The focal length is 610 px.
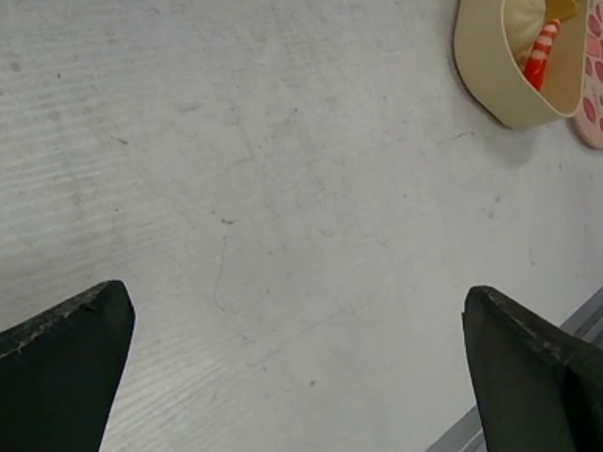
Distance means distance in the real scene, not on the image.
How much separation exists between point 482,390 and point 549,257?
13.76 inches

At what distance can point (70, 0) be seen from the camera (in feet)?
0.810

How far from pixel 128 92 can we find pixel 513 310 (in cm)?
19.2

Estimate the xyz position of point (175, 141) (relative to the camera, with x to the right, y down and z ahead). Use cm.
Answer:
(-5.4, -3.7, 26.6)

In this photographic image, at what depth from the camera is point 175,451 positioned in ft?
0.798

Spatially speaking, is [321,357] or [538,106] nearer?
[321,357]

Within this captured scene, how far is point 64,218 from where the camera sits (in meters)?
0.231

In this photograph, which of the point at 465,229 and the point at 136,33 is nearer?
the point at 136,33

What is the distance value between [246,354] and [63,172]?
109 mm

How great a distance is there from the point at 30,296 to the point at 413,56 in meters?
0.270

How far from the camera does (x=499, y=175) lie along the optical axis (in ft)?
1.388

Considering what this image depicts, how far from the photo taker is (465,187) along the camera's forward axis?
0.396 m

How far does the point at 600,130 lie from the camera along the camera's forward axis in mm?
518

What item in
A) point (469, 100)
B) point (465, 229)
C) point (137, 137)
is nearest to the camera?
point (137, 137)

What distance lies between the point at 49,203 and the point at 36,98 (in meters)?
0.040

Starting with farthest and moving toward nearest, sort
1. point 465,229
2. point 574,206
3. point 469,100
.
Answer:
point 574,206
point 469,100
point 465,229

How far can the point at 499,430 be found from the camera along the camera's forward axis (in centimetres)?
11.9

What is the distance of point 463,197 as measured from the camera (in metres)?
0.393

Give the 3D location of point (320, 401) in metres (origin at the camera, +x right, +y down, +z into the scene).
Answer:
(0.009, 0.084, 0.293)

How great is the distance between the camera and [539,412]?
9.7 centimetres

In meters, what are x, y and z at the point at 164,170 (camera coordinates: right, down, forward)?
(-0.058, -0.023, 0.261)

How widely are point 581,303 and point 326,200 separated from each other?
0.268 metres

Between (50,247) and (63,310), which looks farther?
(50,247)
